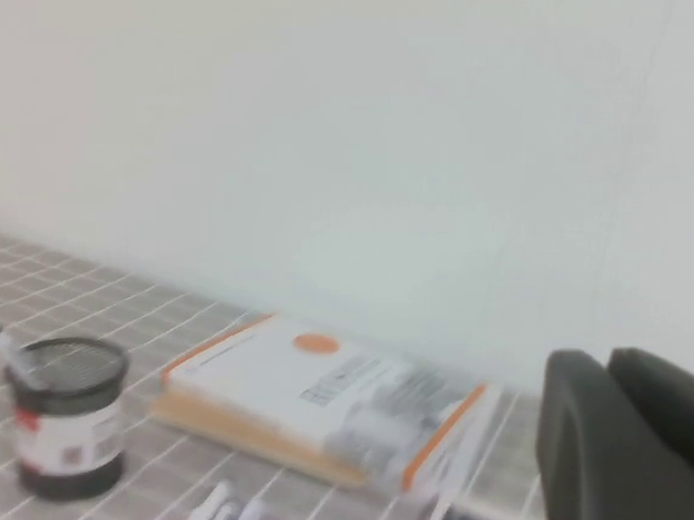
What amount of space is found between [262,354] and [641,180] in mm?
412

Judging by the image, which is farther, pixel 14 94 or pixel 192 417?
pixel 14 94

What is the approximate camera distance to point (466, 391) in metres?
0.749

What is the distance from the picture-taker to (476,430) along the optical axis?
71.3cm

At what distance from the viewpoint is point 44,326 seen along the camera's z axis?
848 mm

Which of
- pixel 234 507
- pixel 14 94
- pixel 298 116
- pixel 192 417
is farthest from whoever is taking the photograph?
pixel 14 94

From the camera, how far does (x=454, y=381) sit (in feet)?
2.501

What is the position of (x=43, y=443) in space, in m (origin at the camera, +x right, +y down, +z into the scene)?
(-0.229, 0.139, 0.550)

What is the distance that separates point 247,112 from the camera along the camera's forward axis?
885 mm

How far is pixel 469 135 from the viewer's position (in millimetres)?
776

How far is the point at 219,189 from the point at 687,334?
0.558 metres

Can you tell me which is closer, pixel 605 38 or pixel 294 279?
pixel 605 38

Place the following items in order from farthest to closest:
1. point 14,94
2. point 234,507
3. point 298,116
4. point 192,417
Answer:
point 14,94 → point 298,116 → point 192,417 → point 234,507

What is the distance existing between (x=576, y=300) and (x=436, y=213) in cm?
17.2

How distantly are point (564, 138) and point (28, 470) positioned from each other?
567 mm

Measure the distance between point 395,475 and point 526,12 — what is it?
44.9 centimetres

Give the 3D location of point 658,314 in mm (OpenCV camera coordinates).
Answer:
(309, 55, 750)

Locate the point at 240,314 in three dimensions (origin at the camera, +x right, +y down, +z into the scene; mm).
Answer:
(-138, 71, 948)

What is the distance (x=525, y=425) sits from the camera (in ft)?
2.509

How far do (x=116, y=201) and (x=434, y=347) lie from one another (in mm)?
485

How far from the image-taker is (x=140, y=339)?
853mm

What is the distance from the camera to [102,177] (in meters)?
1.016

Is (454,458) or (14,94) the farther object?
(14,94)
